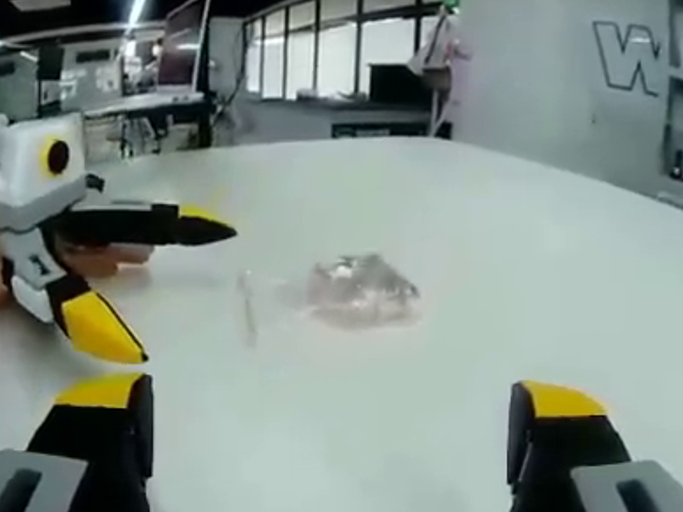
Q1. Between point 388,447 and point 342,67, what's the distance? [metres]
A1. About 5.214 m

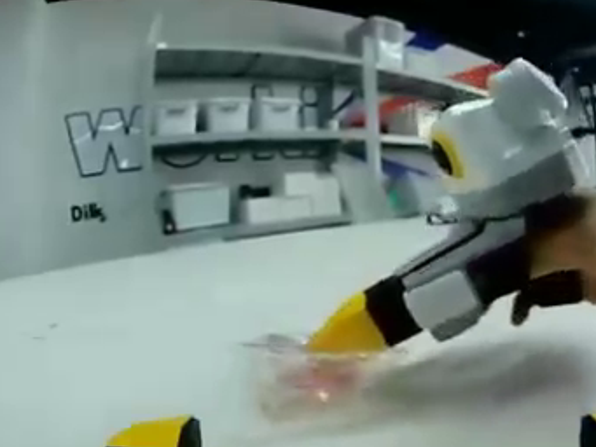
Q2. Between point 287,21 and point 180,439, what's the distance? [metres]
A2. About 3.700 m

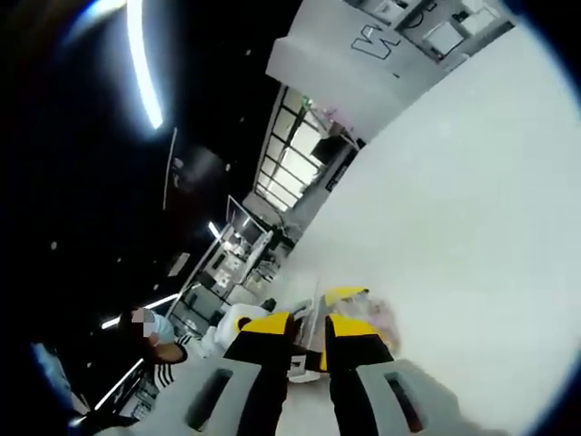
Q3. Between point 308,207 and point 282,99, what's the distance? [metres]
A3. About 2.357 m

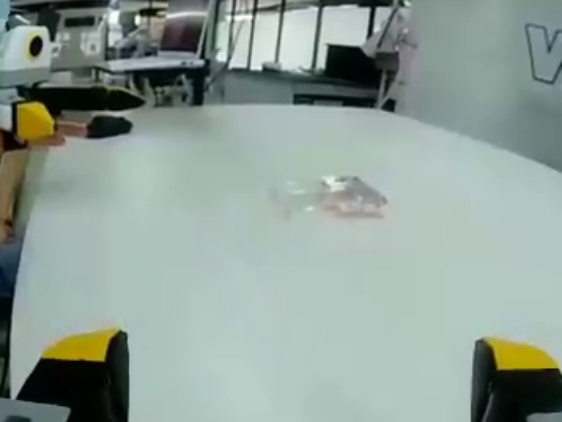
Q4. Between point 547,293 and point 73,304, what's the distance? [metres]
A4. About 0.397 m

